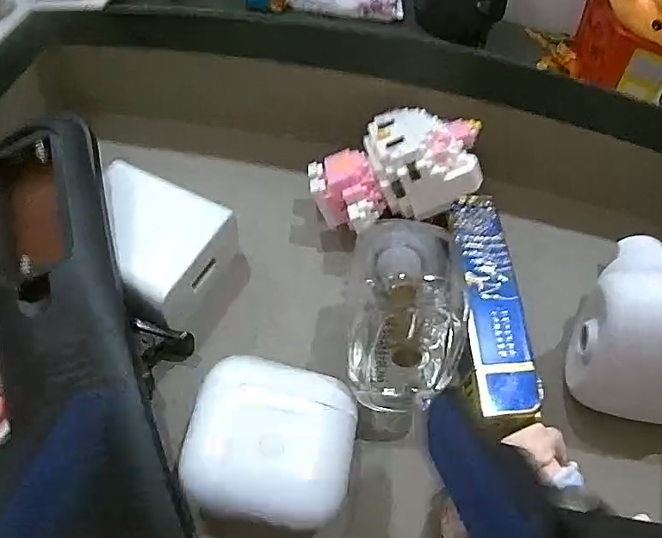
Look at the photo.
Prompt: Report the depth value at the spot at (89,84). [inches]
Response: 7.9

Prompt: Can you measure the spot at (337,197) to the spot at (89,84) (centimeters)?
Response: 12.1

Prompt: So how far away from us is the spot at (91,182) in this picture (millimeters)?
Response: 150

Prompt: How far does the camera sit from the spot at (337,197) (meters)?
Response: 0.175

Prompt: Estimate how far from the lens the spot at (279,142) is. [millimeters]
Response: 207

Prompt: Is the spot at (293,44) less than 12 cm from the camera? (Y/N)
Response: N

